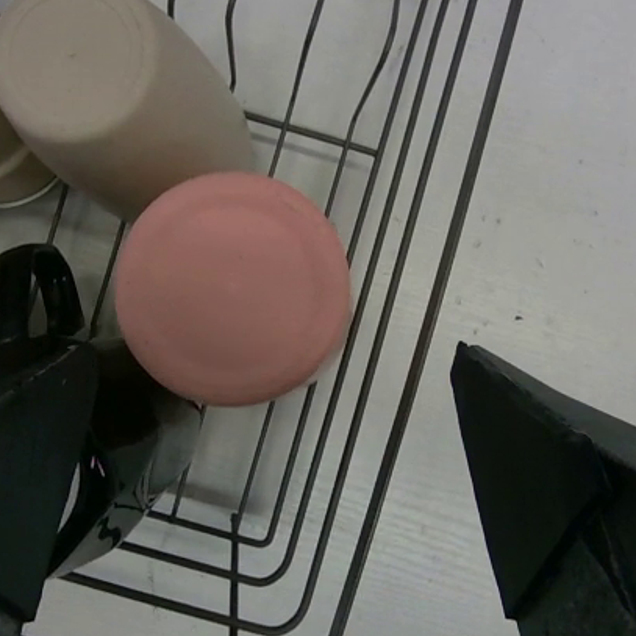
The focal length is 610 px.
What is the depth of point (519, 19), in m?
0.32
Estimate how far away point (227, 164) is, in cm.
22.1
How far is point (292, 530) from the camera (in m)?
0.30
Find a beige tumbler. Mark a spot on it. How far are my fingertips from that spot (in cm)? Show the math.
Where the fingertips would meet: at (268, 393), depth ≈ 14.8 cm
Beige tumbler: at (110, 92), depth ≈ 17.7 cm
Ahead = object depth - fingertip depth = 17.7 - 14.8 = 2.9 cm
Right of the fingertips ≈ -4.8 cm
Down from the fingertips ≈ -8.2 cm
Distance = √(ahead² + right² + down²) = √(2.9² + (-4.8)² + (-8.2)²) = 9.9 cm
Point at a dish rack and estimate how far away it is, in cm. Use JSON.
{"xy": [346, 49], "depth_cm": 31.0}
